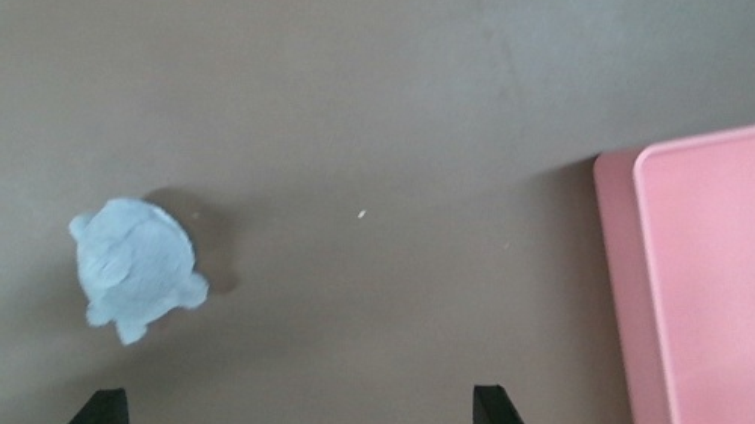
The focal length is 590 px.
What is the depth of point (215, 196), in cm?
46.5
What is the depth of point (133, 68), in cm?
46.0
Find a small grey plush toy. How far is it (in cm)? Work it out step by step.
Position in the image: (136, 258)
Edges: (103, 207), (156, 319)
Span in pixels = √((156 - 103)² + (319 - 207)²) = 124 px
Actual span ≈ 9.7 cm
Depth = focal length · actual span / span in pixels = 590 · 9.7 / 124 = 46.2 cm
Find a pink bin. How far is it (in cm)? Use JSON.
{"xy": [710, 216], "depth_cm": 43.3}
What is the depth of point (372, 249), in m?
0.458
